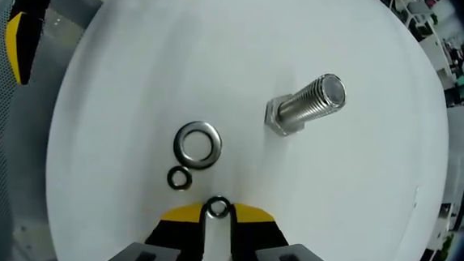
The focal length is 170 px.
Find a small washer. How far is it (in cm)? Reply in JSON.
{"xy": [178, 169], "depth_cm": 12.5}
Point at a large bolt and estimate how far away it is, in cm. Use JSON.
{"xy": [322, 97], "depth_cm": 6.6}
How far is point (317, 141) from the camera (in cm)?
12.8
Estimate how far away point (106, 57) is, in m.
0.14
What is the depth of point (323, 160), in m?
0.13
